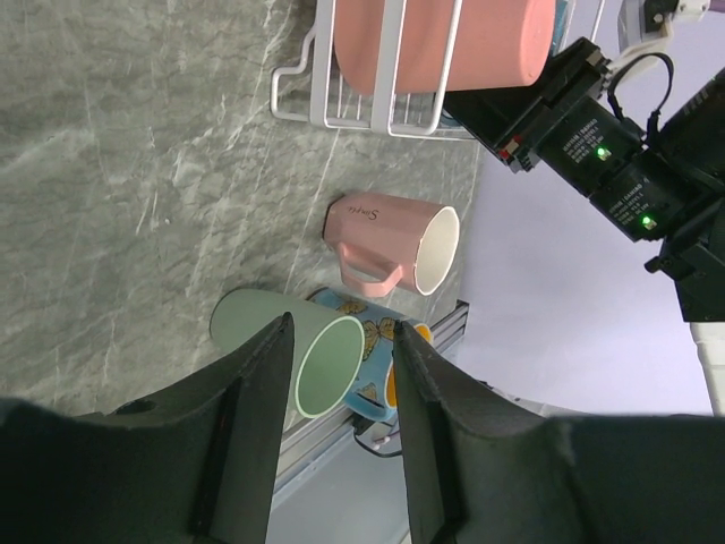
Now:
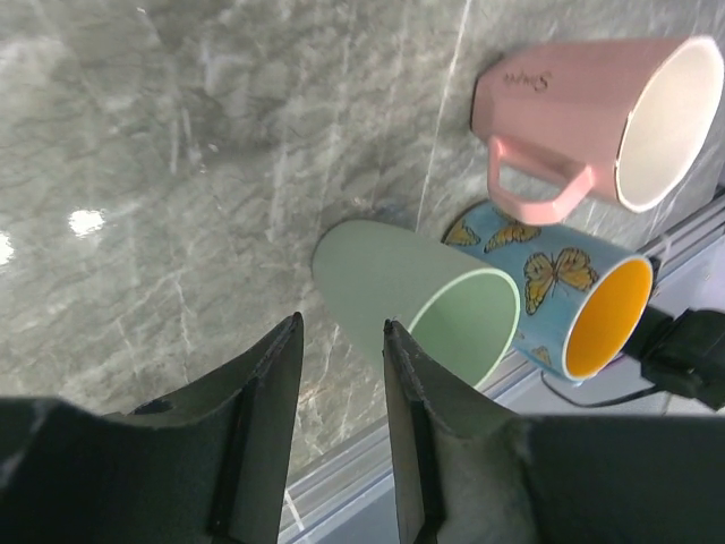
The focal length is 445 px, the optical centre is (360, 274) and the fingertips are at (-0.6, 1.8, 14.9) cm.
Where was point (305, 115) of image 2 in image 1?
[228, 210]
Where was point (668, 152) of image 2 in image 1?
[437, 265]
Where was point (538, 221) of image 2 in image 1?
[373, 295]
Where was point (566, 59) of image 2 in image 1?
[385, 204]
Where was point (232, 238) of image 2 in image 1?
[162, 290]
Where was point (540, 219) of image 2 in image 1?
[375, 293]
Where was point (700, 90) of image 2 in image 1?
[449, 233]
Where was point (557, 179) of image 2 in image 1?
[380, 272]
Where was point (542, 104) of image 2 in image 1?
[372, 227]
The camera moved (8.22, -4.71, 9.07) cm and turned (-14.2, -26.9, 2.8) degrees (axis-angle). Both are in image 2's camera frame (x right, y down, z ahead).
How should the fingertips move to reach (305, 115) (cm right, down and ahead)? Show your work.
Same point in image 1: (228, 210)
Lens distortion: small
With the camera's turn undone = (228, 210) rotated by (14.2, 26.9, -2.8) degrees = (435, 94)
Disparity in x = 435 - 305 = 130 px
Pixels from centre = 435 - 360 = 75 px
Depth = (focal length * move right - pixels from centre * move ahead) / disparity = (445 * 8.22 - 75 * 9.07) / 130 = (3657.9 - 680.25) / 130 = 2977.65 / 130 = 22.9 cm
Right of the camera = (x - centre x) * depth / focal length = (305 - 360) * 22.9 / 445 = -2.8 cm
Down from the camera = (y - centre y) * depth / focal length = (115 - 274) * 22.9 / 445 = -8.2 cm
Offset = (right, down, depth) - fingertips = (-2.8, -8.2, 22.9) - (-0.6, 1.8, 14.9) = (-2.2, -10.0, 8.0) cm
Would the fingertips close on that exact spot? no
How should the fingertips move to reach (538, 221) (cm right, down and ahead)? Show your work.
Same point in image 1: (373, 295)
Lens distortion: small
With the camera's turn undone = (373, 295) rotated by (14.2, 26.9, -2.8) degrees = (605, 170)
Disparity in x = 605 - 538 = 67 px
Pixels from centre = 605 - 360 = 245 px
Depth = (focal length * move right - pixels from centre * move ahead) / disparity = (445 * 8.22 - 245 * 9.07) / 67 = (3657.9 - 2222.15) / 67 = 1435.75 / 67 = 21.4 cm
Right of the camera = (x - centre x) * depth / focal length = (538 - 360) * 21.4 / 445 = 8.6 cm
Down from the camera = (y - centre y) * depth / focal length = (221 - 274) * 21.4 / 445 = -2.5 cm
Offset = (right, down, depth) - fingertips = (8.6, -2.5, 21.4) - (-0.6, 1.8, 14.9) = (9.2, -4.3, 6.5) cm
Would the fingertips close on that exact spot? no
